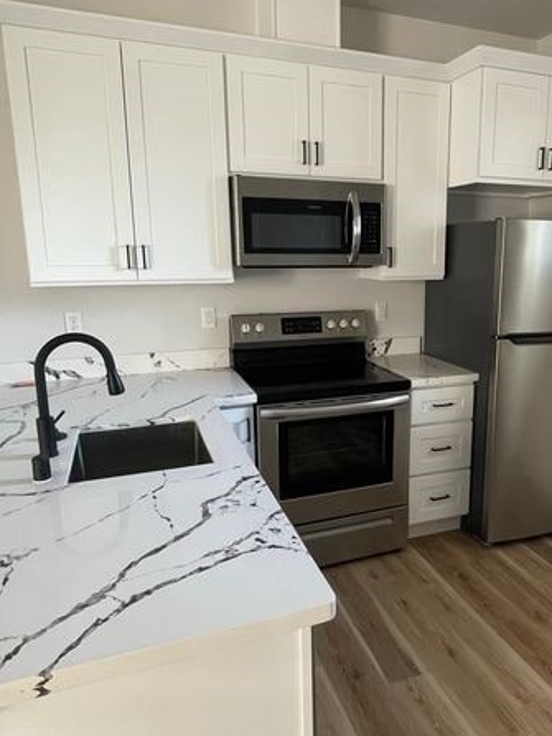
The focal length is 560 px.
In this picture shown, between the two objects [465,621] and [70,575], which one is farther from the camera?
[465,621]

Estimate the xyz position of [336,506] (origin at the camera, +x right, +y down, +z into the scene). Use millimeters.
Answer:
(302, 638, 2590)

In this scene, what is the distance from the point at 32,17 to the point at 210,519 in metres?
2.07

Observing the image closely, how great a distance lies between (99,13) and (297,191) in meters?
1.06

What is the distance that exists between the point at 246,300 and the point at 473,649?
6.23 feet

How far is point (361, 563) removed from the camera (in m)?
2.69

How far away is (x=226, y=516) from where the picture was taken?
1265mm

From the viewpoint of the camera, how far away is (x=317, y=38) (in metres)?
2.54

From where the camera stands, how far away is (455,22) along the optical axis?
296cm

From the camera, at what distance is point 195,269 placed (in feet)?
8.50

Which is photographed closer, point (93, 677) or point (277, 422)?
point (93, 677)

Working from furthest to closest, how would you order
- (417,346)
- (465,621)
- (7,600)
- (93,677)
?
(417,346) → (465,621) → (7,600) → (93,677)

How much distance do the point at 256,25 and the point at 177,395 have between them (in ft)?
6.06

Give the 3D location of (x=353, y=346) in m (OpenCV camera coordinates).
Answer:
(0.45, -0.12, 3.07)

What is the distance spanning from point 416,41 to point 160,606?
10.2ft

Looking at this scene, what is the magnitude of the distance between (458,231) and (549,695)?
6.79ft

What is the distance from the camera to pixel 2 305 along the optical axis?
2756mm

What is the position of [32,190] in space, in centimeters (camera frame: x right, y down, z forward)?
(-93, -70, 241)

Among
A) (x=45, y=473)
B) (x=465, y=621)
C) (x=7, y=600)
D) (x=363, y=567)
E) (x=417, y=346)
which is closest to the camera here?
(x=7, y=600)

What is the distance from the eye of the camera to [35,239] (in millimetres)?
2443

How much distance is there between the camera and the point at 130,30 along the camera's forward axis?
2.35 m

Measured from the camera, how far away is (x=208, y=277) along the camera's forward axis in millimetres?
2609
